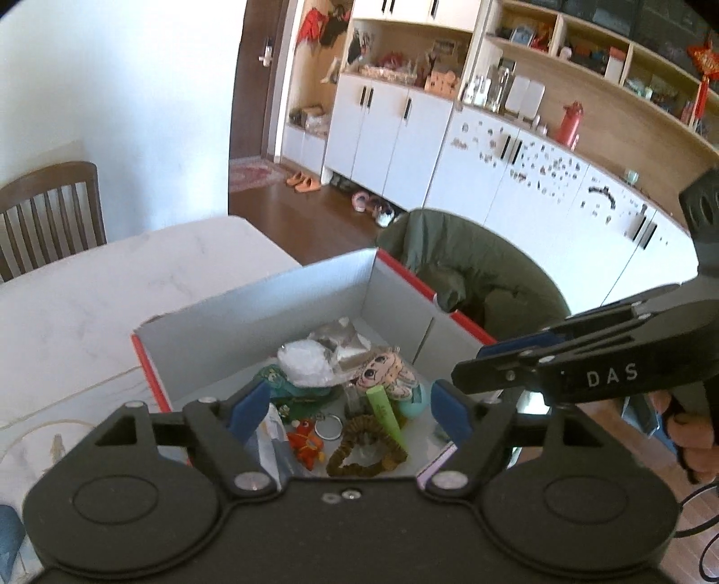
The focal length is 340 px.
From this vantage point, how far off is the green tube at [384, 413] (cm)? 27.1
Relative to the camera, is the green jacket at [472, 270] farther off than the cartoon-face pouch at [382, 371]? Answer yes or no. Yes
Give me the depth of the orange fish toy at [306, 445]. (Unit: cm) 26.5
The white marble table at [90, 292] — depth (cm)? 35.5
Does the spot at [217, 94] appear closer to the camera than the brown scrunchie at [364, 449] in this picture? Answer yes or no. No
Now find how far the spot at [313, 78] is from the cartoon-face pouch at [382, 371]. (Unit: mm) 2758
